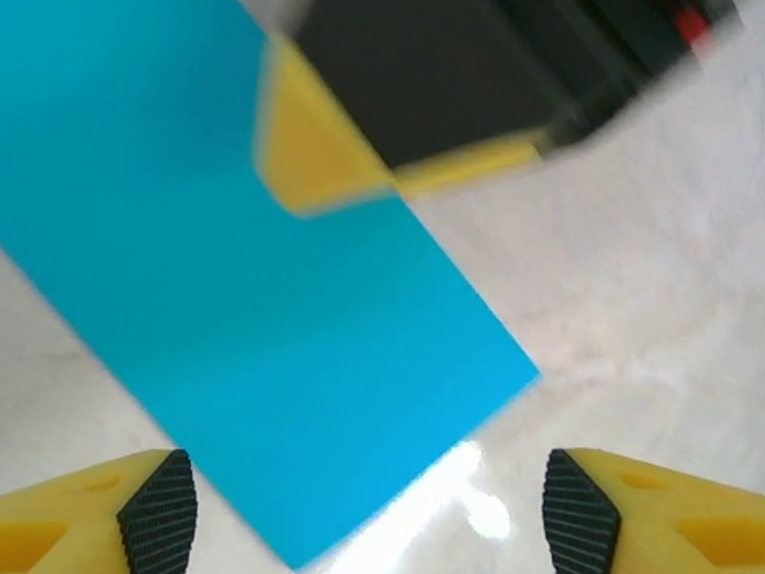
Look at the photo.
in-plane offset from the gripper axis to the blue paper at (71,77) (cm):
left 8.5; up 3.6
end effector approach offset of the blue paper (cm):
11.7
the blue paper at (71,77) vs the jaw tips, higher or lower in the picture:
higher
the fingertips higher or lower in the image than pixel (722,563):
higher
